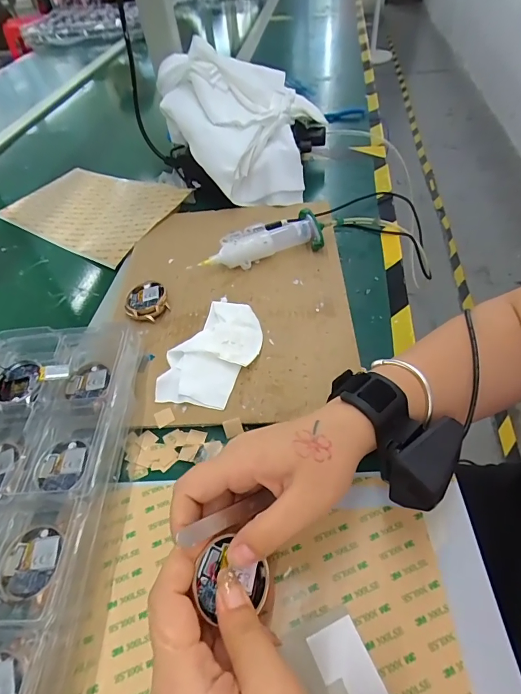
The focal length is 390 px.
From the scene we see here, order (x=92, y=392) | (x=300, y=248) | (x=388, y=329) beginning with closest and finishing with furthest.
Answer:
1. (x=92, y=392)
2. (x=388, y=329)
3. (x=300, y=248)

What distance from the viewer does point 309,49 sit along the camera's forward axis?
1.526 m

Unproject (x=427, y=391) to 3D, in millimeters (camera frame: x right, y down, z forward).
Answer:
(119, 32, 281)

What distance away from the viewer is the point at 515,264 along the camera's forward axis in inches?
60.71

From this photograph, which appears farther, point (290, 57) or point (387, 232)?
point (290, 57)

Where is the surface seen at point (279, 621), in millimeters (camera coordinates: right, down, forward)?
(12, 171, 247)

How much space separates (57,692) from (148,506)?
111mm

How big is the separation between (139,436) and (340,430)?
185 mm

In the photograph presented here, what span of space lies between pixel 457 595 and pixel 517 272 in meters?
1.612

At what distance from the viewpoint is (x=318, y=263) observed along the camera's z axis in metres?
0.456

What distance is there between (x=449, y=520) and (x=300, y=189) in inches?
16.77

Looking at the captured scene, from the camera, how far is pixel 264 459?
22.3 cm

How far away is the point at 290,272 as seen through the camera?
0.448 metres

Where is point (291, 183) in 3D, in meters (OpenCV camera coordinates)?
(0.042, -0.217, 0.524)

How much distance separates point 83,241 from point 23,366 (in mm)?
266

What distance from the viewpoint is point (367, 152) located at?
2.119 ft

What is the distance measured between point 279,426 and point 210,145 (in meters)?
0.416

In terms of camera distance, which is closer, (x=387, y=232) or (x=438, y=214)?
(x=387, y=232)

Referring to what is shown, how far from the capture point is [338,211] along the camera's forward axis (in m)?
0.518

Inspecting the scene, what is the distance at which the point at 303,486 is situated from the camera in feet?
0.710

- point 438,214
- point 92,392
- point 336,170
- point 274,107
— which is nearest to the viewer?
point 92,392

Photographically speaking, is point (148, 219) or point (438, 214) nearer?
point (148, 219)

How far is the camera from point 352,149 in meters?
0.641
